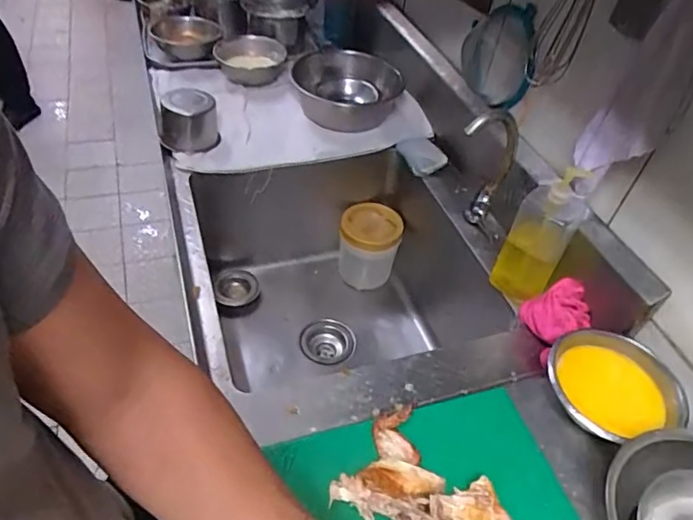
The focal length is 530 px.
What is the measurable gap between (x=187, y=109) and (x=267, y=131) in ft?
0.659

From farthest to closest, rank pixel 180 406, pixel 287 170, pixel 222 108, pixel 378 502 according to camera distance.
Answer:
pixel 222 108 → pixel 287 170 → pixel 378 502 → pixel 180 406

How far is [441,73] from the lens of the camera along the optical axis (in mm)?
1176

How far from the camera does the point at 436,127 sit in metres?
1.252

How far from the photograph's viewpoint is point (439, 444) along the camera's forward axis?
0.684 m

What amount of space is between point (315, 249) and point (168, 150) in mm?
417

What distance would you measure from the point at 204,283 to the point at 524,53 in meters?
0.616

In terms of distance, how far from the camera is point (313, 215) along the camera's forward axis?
1.242 m

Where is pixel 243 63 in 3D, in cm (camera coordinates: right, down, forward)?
(-25.9, -49.3, 133.4)

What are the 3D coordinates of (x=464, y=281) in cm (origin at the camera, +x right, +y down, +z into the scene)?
(28.1, 5.2, 126.0)

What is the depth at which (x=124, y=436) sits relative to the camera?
1.237 feet

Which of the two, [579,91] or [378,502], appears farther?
[579,91]

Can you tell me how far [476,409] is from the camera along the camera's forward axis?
69.9 centimetres

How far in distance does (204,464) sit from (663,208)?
0.738 m

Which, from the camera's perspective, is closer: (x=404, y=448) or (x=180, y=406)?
(x=180, y=406)

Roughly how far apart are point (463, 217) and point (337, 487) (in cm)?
60.6

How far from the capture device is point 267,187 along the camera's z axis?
1.161 metres

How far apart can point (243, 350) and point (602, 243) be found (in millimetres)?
757

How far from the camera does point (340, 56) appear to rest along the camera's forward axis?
130.2cm

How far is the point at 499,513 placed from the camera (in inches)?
22.42

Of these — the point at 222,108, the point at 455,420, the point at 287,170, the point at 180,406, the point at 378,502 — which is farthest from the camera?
the point at 222,108

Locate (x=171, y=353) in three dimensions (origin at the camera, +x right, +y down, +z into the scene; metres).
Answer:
(-0.134, 0.072, 0.406)

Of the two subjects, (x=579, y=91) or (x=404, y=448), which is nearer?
(x=404, y=448)
